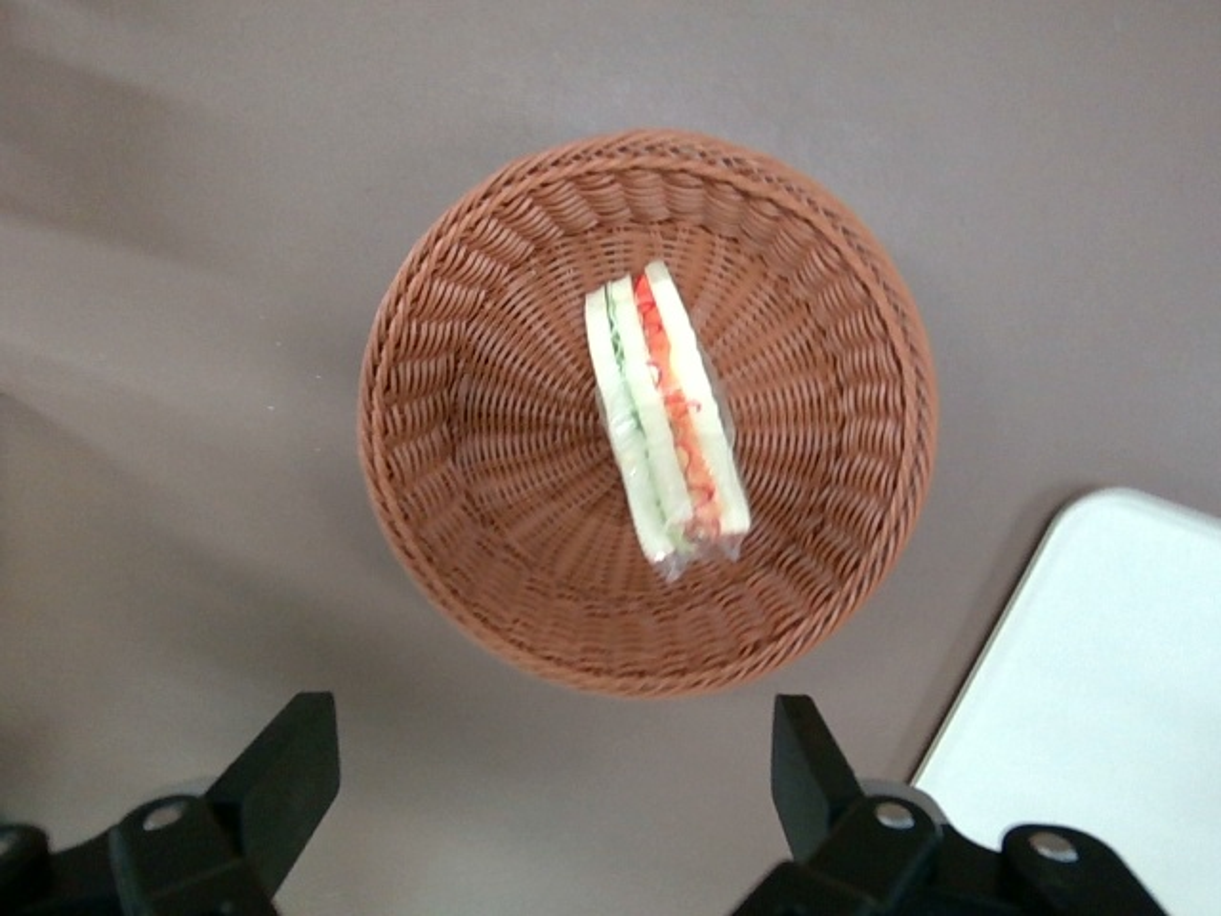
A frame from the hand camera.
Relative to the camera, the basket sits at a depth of 41.0 cm.
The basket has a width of 28.9 cm.
